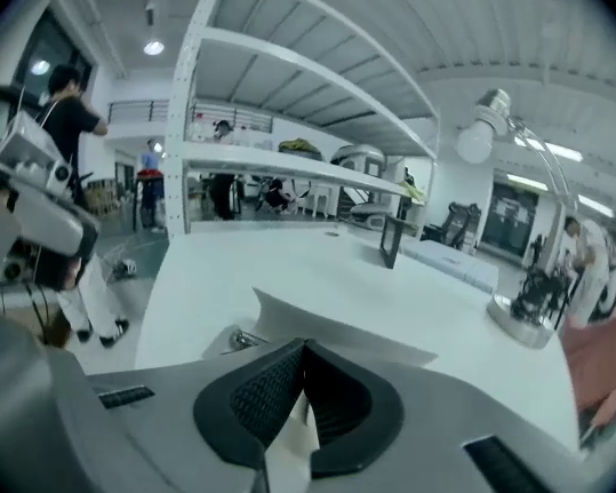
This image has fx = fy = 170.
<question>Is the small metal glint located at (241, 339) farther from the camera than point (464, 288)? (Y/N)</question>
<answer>N</answer>
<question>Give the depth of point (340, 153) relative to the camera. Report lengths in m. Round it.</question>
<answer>~1.17 metres</answer>
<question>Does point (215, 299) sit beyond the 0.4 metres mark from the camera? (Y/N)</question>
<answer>N</answer>
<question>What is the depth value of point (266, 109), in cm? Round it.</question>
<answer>~95 centimetres</answer>
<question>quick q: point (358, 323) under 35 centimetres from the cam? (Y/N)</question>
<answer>Y</answer>
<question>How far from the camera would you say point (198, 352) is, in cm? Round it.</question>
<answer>~13 centimetres</answer>
